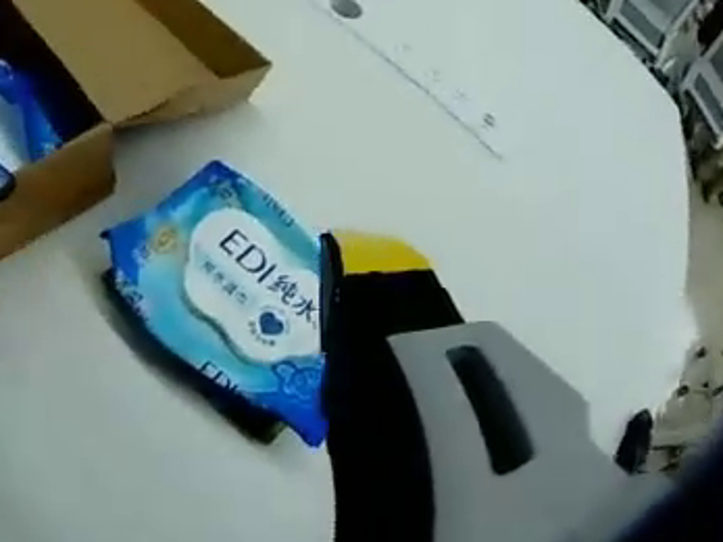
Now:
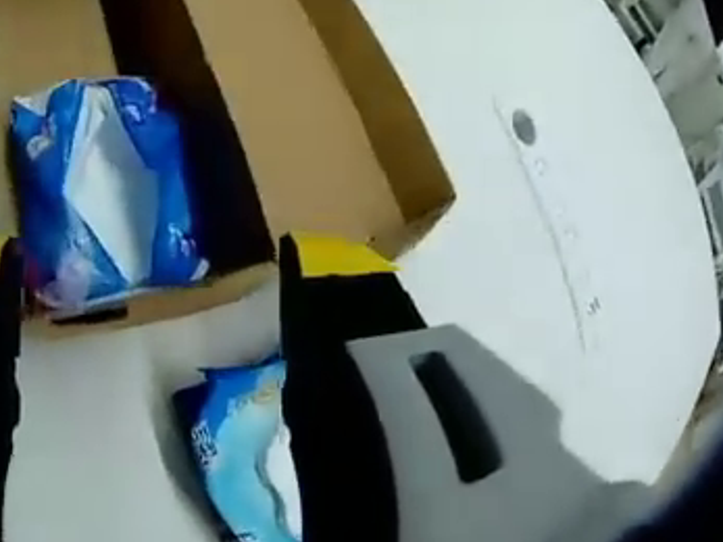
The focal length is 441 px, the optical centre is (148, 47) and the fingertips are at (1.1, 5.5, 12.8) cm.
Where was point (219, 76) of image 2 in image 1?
[40, 29]
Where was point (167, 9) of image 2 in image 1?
[4, 10]
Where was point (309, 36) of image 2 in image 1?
out of view
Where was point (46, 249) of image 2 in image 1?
out of view
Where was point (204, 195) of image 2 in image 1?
[54, 109]
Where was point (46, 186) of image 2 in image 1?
out of view
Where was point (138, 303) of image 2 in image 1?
[18, 169]
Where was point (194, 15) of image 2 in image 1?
[16, 0]
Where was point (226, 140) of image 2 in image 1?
[59, 73]
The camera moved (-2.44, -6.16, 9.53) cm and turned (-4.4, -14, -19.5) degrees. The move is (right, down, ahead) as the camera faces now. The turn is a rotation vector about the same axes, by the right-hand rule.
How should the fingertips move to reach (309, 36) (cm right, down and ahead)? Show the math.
Same point in image 1: out of view, so can't triangulate
Estimated depth ≈ 32.0 cm
Right of the camera ≈ 12.3 cm
Down from the camera ≈ -0.8 cm
Offset = (right, down, depth) - fingertips = (12.3, -0.8, 32.0) - (1.1, 5.5, 12.8) = (11.2, -6.3, 19.2) cm
Would closing now pinch that exact spot? no
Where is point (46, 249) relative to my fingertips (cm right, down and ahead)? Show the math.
Same point in image 1: out of view, so can't triangulate
Estimated depth ≈ 17.5 cm
Right of the camera ≈ -4.4 cm
Down from the camera ≈ 8.8 cm
Offset = (right, down, depth) - fingertips = (-4.4, 8.8, 17.5) - (1.1, 5.5, 12.8) = (-5.5, 3.3, 4.7) cm
Would closing now pinch that exact spot? no
